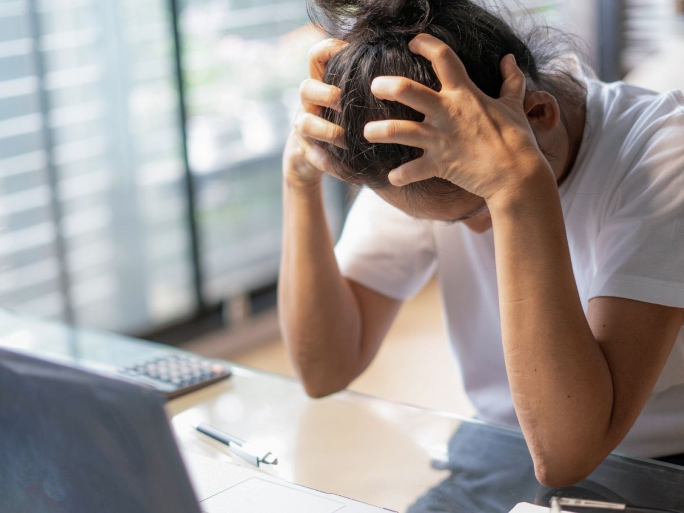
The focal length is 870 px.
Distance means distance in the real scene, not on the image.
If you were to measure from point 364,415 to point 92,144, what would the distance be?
4.99 ft

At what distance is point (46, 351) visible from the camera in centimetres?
112

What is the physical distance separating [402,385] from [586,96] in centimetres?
156

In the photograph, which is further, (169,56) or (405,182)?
(169,56)

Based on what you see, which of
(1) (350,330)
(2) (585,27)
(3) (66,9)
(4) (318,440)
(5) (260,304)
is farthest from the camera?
(2) (585,27)

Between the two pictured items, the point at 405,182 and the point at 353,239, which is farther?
the point at 353,239

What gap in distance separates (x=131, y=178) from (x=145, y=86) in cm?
25

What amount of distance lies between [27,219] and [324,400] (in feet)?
4.53

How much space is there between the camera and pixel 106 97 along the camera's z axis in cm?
227

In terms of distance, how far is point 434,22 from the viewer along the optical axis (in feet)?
2.65

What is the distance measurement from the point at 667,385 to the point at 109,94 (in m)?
1.73

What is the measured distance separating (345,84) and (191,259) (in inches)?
72.6

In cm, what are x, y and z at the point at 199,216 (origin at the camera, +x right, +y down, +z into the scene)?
(-42, -12, 258)

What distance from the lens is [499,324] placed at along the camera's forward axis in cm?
107

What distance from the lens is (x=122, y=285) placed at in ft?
7.90

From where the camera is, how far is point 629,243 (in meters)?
0.83

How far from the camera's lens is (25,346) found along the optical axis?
1.14 m

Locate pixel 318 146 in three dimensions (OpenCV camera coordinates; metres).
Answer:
(-0.02, -0.11, 0.86)

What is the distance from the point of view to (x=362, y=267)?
1124 millimetres

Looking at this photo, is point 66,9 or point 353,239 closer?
point 353,239

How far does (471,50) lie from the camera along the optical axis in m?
0.81

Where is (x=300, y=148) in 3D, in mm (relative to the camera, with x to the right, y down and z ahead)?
(-45, -117, 947)

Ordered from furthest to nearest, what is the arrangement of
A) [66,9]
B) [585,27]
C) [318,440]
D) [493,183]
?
1. [585,27]
2. [66,9]
3. [318,440]
4. [493,183]
